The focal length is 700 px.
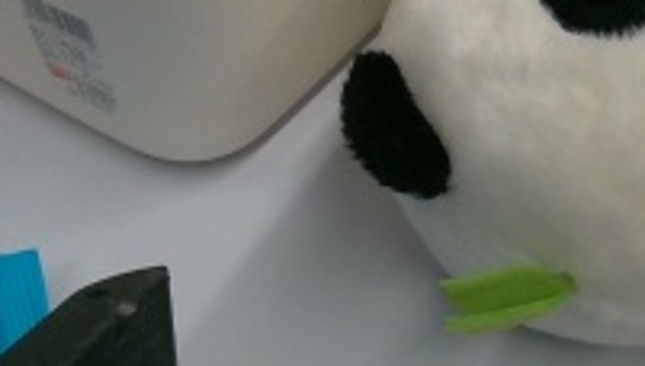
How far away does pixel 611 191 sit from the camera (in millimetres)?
145

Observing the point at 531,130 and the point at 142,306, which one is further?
the point at 531,130

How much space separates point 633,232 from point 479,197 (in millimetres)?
35

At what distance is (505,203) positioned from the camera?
15.8 cm

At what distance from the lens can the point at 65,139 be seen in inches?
10.08

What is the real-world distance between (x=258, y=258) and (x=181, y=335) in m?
0.04

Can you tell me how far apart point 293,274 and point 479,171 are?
0.279ft

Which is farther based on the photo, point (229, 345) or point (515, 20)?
point (229, 345)

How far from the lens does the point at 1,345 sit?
16.8 centimetres

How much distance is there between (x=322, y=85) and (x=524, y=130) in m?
0.14

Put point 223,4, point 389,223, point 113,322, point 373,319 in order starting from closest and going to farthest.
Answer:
point 113,322
point 223,4
point 373,319
point 389,223

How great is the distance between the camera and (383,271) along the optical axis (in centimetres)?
22.4

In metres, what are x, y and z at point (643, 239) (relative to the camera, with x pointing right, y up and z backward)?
(0.071, -0.012, -0.147)

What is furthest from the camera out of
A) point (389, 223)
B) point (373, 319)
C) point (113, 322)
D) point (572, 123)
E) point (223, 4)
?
point (389, 223)

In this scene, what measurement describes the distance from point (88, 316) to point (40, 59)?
16.6cm

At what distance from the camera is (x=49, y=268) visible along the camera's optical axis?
0.728 ft

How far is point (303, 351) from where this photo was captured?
0.20 metres

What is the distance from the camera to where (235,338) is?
207 millimetres

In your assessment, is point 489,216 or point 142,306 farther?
point 489,216

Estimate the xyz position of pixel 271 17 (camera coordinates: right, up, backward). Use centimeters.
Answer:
(-1.4, 4.7, -20.8)

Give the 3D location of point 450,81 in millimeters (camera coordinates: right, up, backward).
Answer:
(30, 23, -161)

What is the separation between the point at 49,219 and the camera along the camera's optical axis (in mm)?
234

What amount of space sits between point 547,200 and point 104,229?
14.4 centimetres
